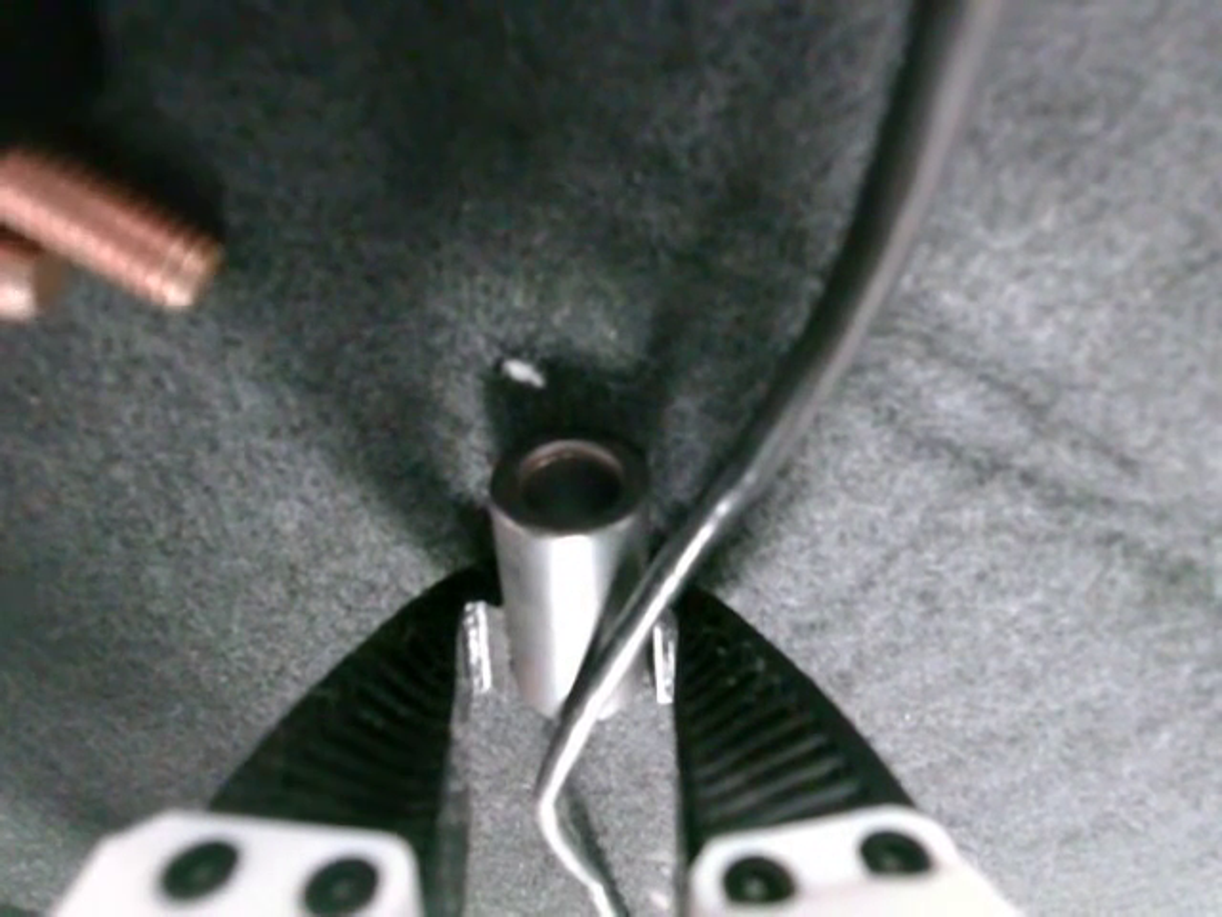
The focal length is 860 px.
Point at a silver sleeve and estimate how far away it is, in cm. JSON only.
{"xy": [560, 564], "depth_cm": 10.4}
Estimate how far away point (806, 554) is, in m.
0.125
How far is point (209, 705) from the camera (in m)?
0.190
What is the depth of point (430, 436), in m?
0.132
